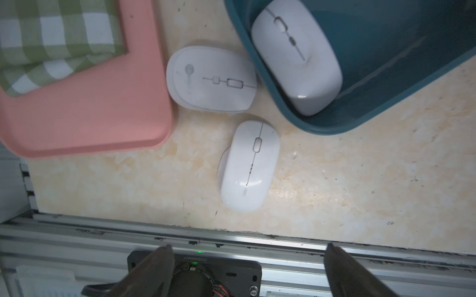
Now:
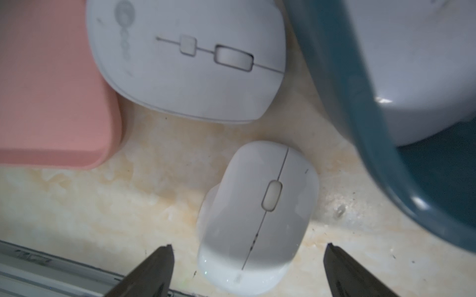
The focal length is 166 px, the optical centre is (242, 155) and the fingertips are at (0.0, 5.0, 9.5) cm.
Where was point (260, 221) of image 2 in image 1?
[253, 157]
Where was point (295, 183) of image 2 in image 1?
[267, 138]
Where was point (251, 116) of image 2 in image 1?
[243, 108]
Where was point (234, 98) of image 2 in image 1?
[235, 100]
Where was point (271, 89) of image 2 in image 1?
[251, 95]
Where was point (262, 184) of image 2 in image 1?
[251, 140]
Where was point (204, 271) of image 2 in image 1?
[225, 196]
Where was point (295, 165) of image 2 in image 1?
[266, 130]
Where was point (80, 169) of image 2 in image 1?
[146, 149]
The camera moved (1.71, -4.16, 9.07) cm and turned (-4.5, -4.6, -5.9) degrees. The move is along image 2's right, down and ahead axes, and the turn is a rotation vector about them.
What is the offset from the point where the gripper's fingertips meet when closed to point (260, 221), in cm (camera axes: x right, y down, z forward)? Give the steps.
Match in image 1: (253, 157)
Lens distortion: small
Without the rotation = (253, 157) rotated by (4.5, 4.6, 5.9) degrees = (267, 146)
Disparity in y = 146 - 221 = -75 px
Pixels from centre = 146 - 155 = -9 px
Depth = (focal length * move down - pixels from centre * move ahead) / disparity = (166 * (-4.16) - (-9) * 9.07) / (-75) = (-690.56 - (-81.63)) / (-75) = -608.93 / (-75) = 8.1 cm
Right of the camera ≈ 0.9 cm
Down from the camera ≈ 3.0 cm
From the fingertips = (right, down, depth) - fingertips = (0.9, 3.0, 8.1) - (0.0, 5.0, 9.5) = (0.9, -2.0, -1.4) cm
Between the fingers? no
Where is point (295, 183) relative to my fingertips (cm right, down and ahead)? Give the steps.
Match in image 1: (267, 138)
Lens distortion: small, but non-square pixels can throw off triangulation
Depth ≈ 8.9 cm
Right of the camera = (x - centre x) * depth / focal length = (295 - 242) * 8.9 / 166 = 2.8 cm
Down from the camera = (y - centre y) * depth / focal length = (183 - 155) * 8.9 / 166 = 1.5 cm
From the fingertips = (right, down, depth) - fingertips = (2.8, 1.5, 8.9) - (0.0, 5.0, 9.5) = (2.8, -3.5, -0.6) cm
Between the fingers? no
